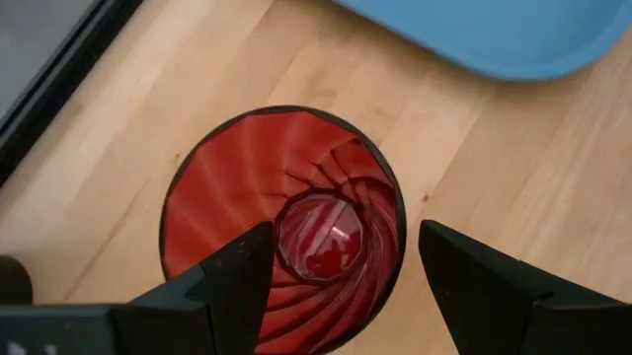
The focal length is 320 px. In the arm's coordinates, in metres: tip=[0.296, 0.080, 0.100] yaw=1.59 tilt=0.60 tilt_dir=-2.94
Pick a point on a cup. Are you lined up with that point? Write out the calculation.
Cup: at (281, 227)
Going straight down, the gripper lands at: (349, 237)
Offset right in the image ~ -0.025 m
Offset up in the image ~ 0.004 m
Image right, in the arm's axes = (cos(yaw), sin(yaw)) = (cos(1.59), sin(1.59)) = (-0.019, 1.000)
Image up, in the arm's axes = (-sin(yaw), cos(yaw)) = (-1.000, -0.019)
Move = offset right * image right + offset up * image up = -0.025 * (-0.019, 1.000) + 0.004 * (-1.000, -0.019) = (-0.004, -0.025) m
Goal = tip + move = (0.296, 0.080) + (-0.004, -0.025) = (0.292, 0.055) m
Length of the move = sqrt((-0.004)**2 + (-0.025)**2) = 0.025 m
Lined up (within 0.02 m)? 0.025 >= 0.02, so no
